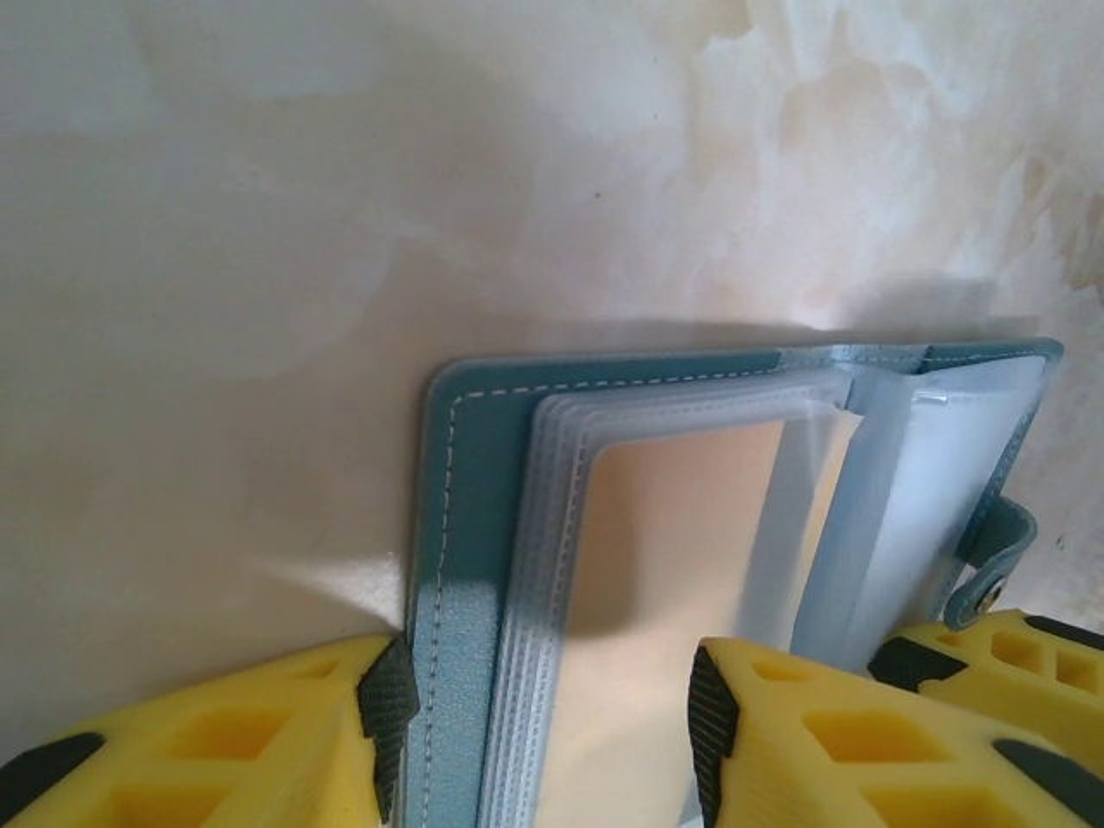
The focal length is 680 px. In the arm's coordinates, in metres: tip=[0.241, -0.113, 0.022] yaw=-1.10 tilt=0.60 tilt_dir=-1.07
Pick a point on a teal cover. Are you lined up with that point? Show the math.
Teal cover: pixel (463, 518)
Where the gripper would land if lowered straight down: (546, 667)
Error right in the picture ≈ -0.008 m
Error up in the picture ≈ 0.024 m
Picture right, in the arm's axes = (cos(yaw), sin(yaw)) = (cos(-1.10), sin(-1.10)) = (0.454, -0.891)
Picture up, in the arm's axes = (-sin(yaw), cos(yaw)) = (0.891, 0.454)
Move = error right × picture right + error up × picture up = -0.008 × (0.454, -0.891) + 0.024 × (0.891, 0.454) = (0.018, 0.018) m
Goal = tip + move = (0.241, -0.113) + (0.018, 0.018) = (0.259, -0.095) m
Distance to move = √(0.018² + 0.018²) = 0.025 m
Lined up (within 0.02 m)? 0.025 ≥ 0.02, so no
